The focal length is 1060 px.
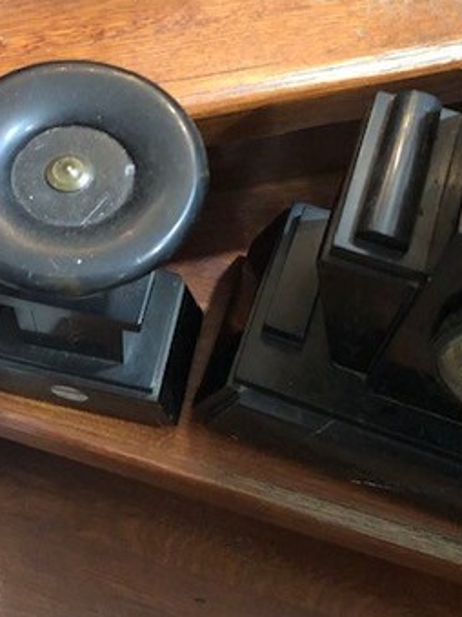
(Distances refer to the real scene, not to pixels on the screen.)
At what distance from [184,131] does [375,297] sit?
0.47 feet

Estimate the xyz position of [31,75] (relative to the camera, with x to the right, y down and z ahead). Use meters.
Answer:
(-0.11, -0.13, 0.58)

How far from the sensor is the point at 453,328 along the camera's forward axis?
576 millimetres

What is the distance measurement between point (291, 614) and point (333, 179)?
1.24 ft

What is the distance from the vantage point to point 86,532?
0.95 meters

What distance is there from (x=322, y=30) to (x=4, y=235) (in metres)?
0.27

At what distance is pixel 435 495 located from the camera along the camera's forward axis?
0.78m

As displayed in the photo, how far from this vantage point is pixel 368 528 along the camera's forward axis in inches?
31.9

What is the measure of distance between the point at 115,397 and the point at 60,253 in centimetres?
25

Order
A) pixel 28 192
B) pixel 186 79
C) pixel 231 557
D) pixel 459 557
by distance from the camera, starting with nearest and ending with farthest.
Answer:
pixel 28 192, pixel 186 79, pixel 459 557, pixel 231 557

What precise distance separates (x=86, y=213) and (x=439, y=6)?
299mm

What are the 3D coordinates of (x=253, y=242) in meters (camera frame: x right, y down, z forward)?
(0.02, -0.05, 0.86)

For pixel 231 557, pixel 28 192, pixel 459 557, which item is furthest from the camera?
pixel 231 557

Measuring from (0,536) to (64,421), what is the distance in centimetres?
18

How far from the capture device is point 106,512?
3.16 feet

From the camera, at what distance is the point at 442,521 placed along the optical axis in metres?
0.81

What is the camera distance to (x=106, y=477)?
0.97m

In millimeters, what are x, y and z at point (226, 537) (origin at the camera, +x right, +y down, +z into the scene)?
(-4, 201, 957)

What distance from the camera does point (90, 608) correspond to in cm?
93

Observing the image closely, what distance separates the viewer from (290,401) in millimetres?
746

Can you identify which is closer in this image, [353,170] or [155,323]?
[353,170]

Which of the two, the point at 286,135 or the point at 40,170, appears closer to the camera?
the point at 40,170
